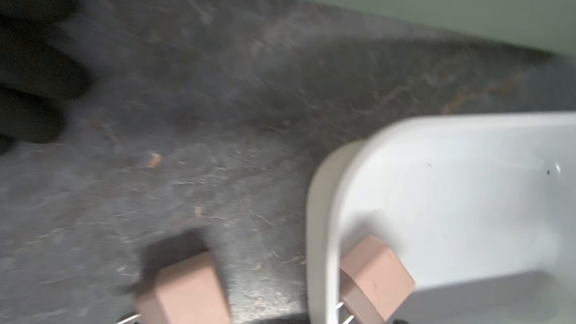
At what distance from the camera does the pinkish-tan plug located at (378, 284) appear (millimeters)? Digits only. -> 180
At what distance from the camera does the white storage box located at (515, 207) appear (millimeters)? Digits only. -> 226
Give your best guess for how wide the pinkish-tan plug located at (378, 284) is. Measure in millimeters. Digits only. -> 44
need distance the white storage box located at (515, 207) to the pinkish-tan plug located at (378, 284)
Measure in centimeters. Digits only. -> 14.4
